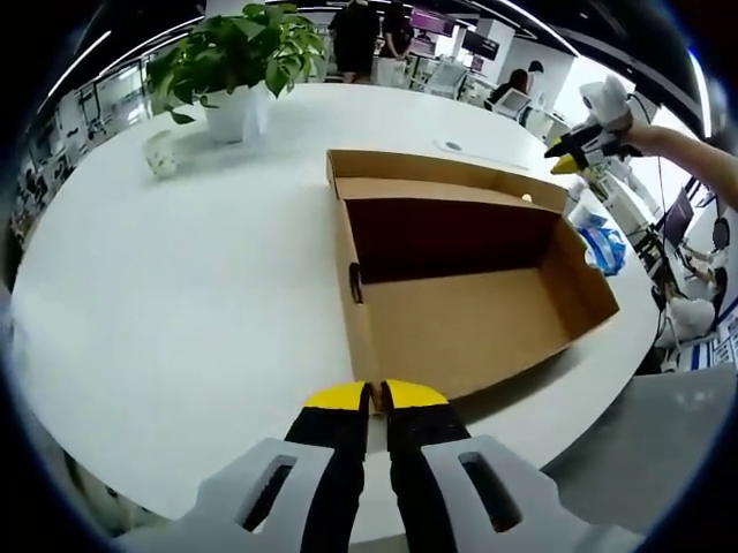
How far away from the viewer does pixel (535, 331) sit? About 241 mm
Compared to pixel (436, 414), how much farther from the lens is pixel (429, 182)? About 267 mm
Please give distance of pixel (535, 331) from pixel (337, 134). About 494 mm
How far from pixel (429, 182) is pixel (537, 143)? About 878 mm
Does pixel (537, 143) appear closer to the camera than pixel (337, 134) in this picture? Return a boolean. False
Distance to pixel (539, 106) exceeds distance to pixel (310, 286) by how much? About 2399 mm
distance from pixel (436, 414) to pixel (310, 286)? About 189 mm
